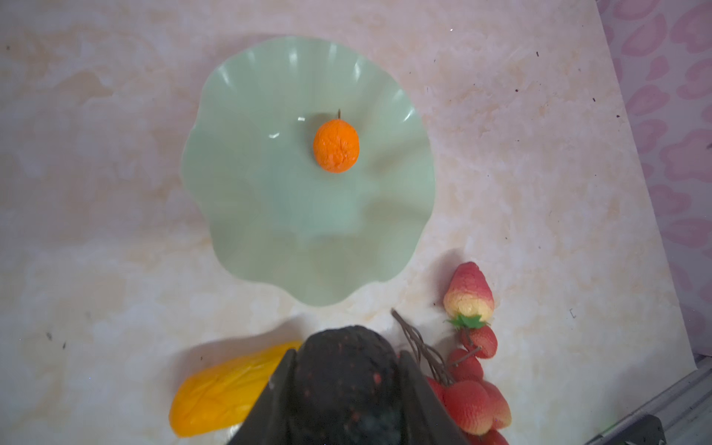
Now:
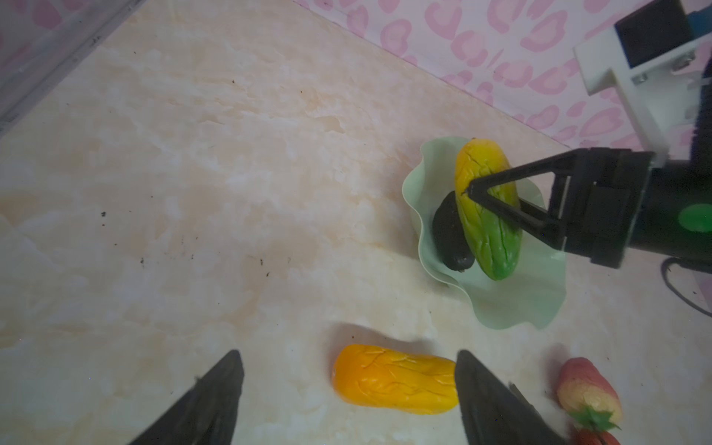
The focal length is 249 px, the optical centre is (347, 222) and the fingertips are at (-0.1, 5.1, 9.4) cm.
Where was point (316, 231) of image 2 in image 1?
[115, 262]
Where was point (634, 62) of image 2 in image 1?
out of view
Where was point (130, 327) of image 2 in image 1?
out of view
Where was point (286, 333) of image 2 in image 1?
[115, 393]
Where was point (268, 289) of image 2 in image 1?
[72, 361]
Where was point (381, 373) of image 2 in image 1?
[209, 409]
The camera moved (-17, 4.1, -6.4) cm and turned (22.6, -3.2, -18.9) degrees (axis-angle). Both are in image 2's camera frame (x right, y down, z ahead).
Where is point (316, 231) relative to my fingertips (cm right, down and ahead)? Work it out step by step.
Same point in image 1: (115, 262)
Lens distortion: small
With the camera's turn undone = (115, 262) rotated by (-22.6, 3.2, 18.9) degrees = (105, 284)
Parallax in x = 105 − 316 = -211 px
Pixels from centre = 105 − 347 = -242 px
Depth = (focal length × move right − pixels from centre × move ahead) / parallax = (249 × (-17) − (-242) × (-6.4)) / (-211) = (-4233 − 1548.8) / (-211) = -5781.8 / (-211) = 27.4 cm
Right of the camera = (x − centre x) × depth / focal length = (316 − 347) × 27.4 / 249 = -3.4 cm
Down from the camera = (y − centre y) × depth / focal length = (231 − 222) × 27.4 / 249 = 1.0 cm
From the fingertips = (right, down, depth) − fingertips = (-3.4, 1.0, 27.4) − (-0.1, 5.1, 9.4) = (-3.3, -4.1, 18.0) cm
Would closing now pinch that exact spot? no
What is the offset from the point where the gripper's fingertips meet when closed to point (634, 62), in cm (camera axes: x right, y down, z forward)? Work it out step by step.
Same point in image 1: out of view, so can't triangulate
Depth by eye ≈ 15.1 cm
Right of the camera ≈ 17.4 cm
Down from the camera ≈ -9.0 cm
From the fingertips = (right, down, depth) − fingertips = (17.4, -9.0, 15.1) − (-0.1, 5.1, 9.4) = (17.5, -14.1, 5.7) cm
Would closing now pinch that exact spot? no
